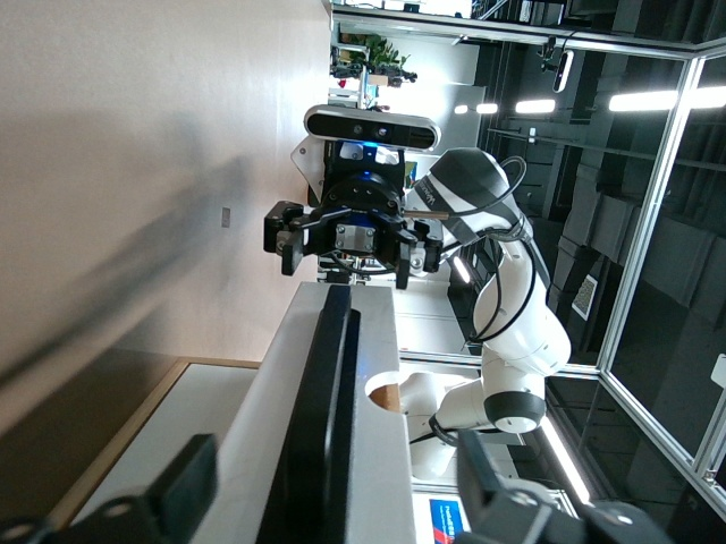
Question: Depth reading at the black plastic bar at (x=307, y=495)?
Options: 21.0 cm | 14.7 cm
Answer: 14.7 cm

